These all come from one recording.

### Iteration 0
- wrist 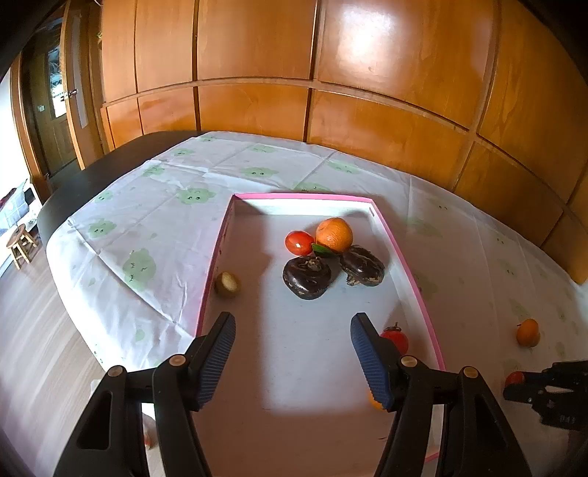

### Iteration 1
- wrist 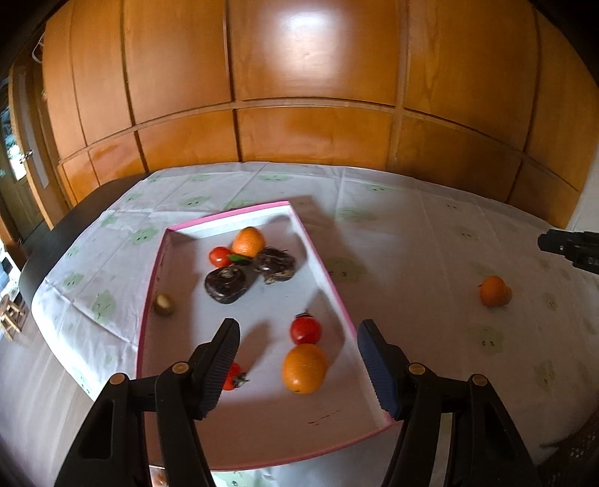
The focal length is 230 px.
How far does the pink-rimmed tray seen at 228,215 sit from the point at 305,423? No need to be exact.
about 27 centimetres
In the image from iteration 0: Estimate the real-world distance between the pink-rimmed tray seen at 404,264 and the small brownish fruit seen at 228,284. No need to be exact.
about 17 centimetres
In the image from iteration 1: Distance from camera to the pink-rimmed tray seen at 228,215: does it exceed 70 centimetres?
nope
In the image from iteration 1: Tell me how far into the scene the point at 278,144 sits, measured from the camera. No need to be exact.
about 51 centimetres
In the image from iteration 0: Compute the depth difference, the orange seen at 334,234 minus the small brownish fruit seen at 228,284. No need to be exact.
about 4 centimetres
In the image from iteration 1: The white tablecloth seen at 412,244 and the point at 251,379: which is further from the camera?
the white tablecloth seen at 412,244
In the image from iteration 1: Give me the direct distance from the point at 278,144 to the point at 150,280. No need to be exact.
about 44 centimetres
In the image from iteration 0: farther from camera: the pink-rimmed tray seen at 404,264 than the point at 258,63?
nope
